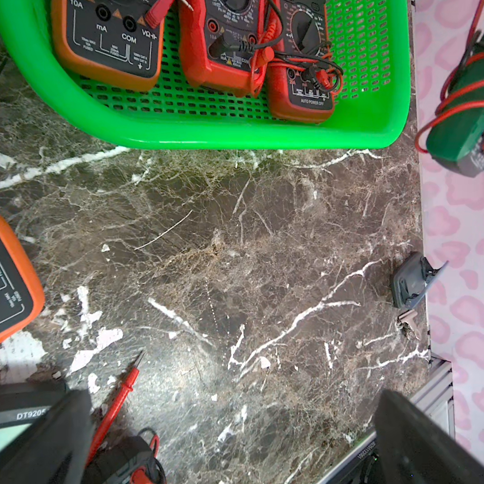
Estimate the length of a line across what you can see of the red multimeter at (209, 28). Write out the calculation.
True size ≈ 6.8 cm
Edge pixels: (180, 25), (258, 34)
Size in the image = sqrt((258 - 180)^2 + (34 - 25)^2) = 79 px
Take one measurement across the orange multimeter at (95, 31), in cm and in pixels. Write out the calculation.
True size ≈ 7.9 cm
Edge pixels: (52, 31), (163, 31)
Size in the image = 163 - 52 = 111 px
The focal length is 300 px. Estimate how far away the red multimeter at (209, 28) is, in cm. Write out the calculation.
Distance = focal length * true size / size in the image = 300 * 6.8 / 79 = 25.8 cm
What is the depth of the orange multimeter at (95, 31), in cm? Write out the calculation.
Distance = focal length * true size / size in the image = 300 * 7.9 / 111 = 21.4 cm
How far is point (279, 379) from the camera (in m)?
0.364
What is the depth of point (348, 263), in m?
0.438
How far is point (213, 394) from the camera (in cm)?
31.2
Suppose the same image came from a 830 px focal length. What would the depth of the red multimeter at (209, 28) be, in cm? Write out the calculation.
Distance = focal length * true size / size in the image = 830 * 6.8 / 79 = 71.4 cm
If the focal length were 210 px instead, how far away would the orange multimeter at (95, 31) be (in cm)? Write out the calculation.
Distance = focal length * true size / size in the image = 210 * 7.9 / 111 = 14.9 cm
